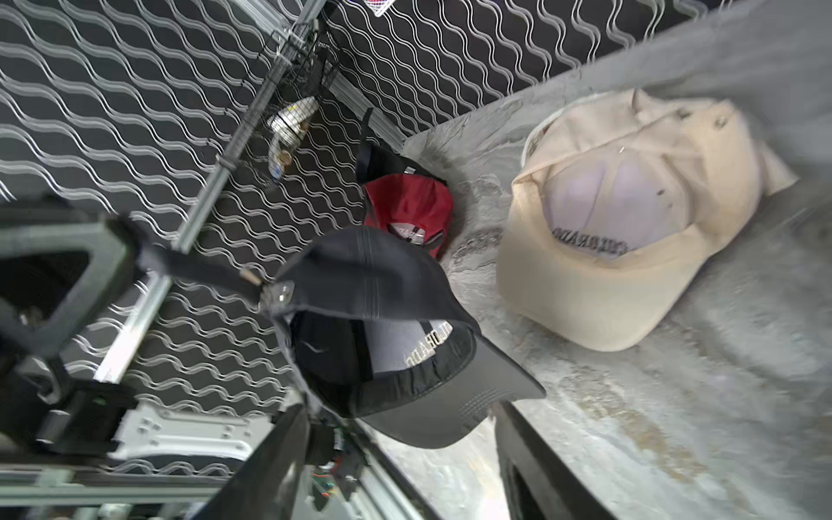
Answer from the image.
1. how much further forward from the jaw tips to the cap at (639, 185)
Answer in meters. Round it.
0.27
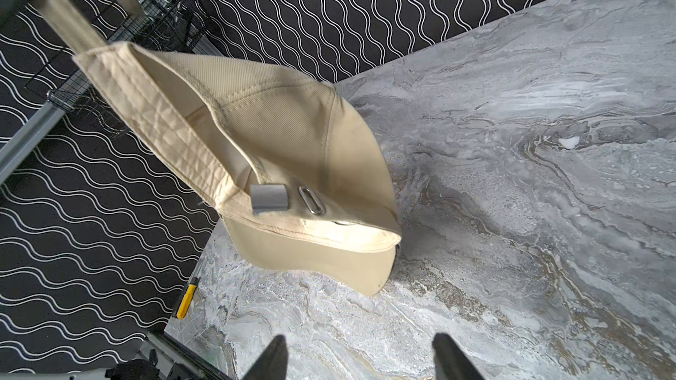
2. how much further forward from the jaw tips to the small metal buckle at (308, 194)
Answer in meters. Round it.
0.12
